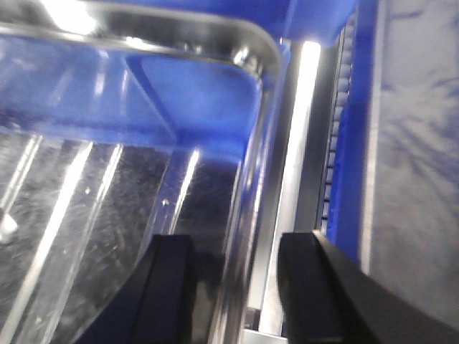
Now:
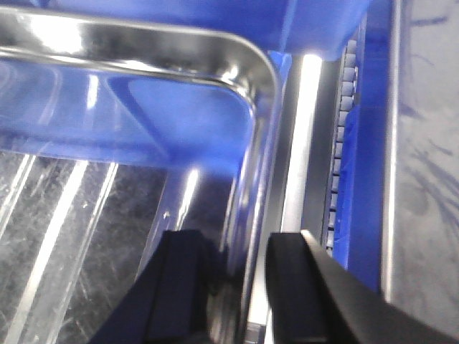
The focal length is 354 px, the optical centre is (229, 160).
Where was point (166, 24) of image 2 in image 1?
[185, 10]
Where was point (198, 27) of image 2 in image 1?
[213, 14]
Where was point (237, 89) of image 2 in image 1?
[246, 67]
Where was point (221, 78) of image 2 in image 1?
[232, 58]
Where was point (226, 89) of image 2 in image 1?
[236, 67]
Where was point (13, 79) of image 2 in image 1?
[47, 57]
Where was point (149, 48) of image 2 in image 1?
[170, 31]
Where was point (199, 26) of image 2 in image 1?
[213, 13]
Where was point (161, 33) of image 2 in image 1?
[181, 18]
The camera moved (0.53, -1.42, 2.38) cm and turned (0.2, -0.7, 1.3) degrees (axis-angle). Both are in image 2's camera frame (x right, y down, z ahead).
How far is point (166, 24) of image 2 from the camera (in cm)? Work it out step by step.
Match in image 1: (185, 10)
Lens distortion: small
Corrected for the turn = (185, 10) rotated by (-0.2, 0.7, -1.3) degrees = (186, 13)
Disparity in x = 186 - 166 = 20 px
Pixels from centre = 186 - 229 = -43 px
Depth = (focal length * move right - pixels from centre * move ahead) / disparity = (354 * 0.53 - (-43) * 2.38) / 20 = (187.62 - (-102.34)) / 20 = 289.96 / 20 = 14.5 cm
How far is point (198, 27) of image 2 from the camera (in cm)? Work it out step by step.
Match in image 1: (213, 14)
Lens distortion: small
Corrected for the turn = (213, 14) rotated by (-0.2, 0.7, -1.3) degrees = (214, 16)
Disparity in x = 214 - 198 = 16 px
Pixels from centre = 214 - 229 = -15 px
Depth = (focal length * move right - pixels from centre * move ahead) / disparity = (354 * 0.53 - (-15) * 2.38) / 16 = (187.62 - (-35.7)) / 16 = 223.32 / 16 = 14.0 cm
